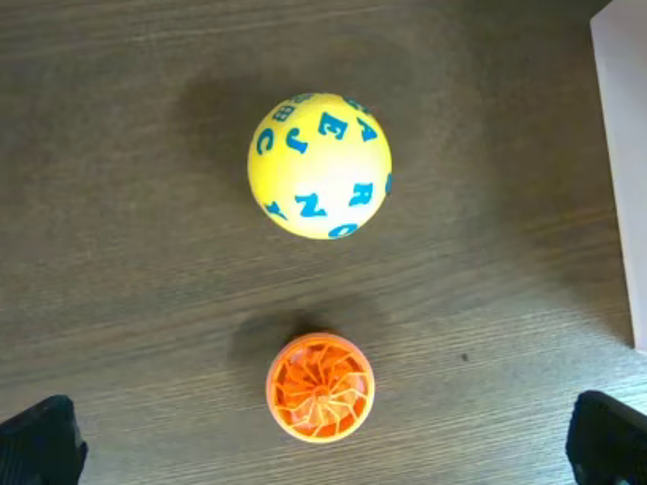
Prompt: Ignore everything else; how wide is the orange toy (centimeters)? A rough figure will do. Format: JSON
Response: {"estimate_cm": 5}

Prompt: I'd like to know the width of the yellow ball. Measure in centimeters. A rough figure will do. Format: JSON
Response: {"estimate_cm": 6}

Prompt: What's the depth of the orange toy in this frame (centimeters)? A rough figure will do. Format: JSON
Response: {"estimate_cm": 24}

